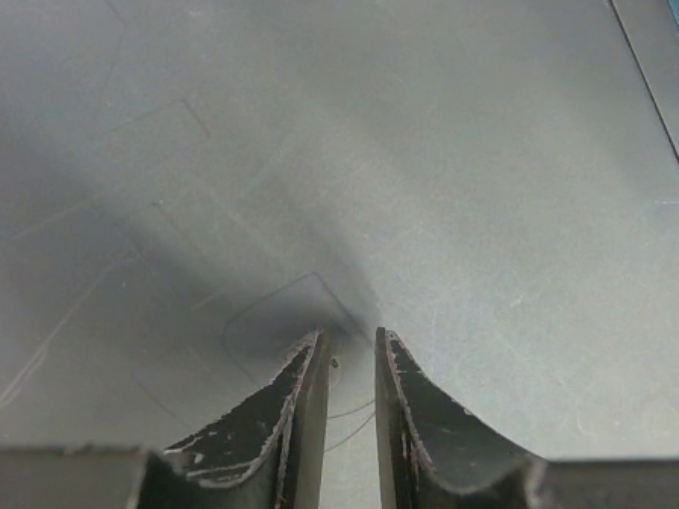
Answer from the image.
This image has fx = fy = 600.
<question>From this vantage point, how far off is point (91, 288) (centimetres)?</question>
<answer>It's roughly 13.5 cm from the lens.</answer>
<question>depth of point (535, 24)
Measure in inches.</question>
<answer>Its depth is about 5.9 in.</answer>
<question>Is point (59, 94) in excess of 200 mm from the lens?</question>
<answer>Nope</answer>
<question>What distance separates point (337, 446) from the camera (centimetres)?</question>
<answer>It's 16.1 cm away.</answer>
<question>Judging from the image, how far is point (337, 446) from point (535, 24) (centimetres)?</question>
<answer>Estimated: 12.2 cm.</answer>
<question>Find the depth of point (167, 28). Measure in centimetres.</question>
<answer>Its depth is about 12.8 cm.</answer>
